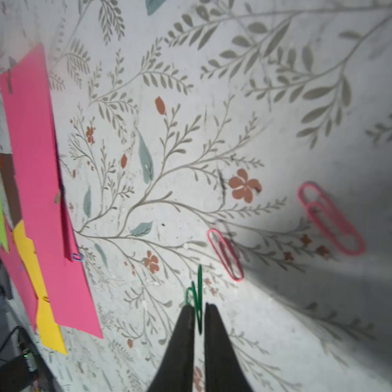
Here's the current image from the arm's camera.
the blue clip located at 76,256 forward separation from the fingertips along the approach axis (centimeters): 11.7
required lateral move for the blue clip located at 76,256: left
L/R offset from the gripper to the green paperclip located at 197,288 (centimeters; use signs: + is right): -0.3
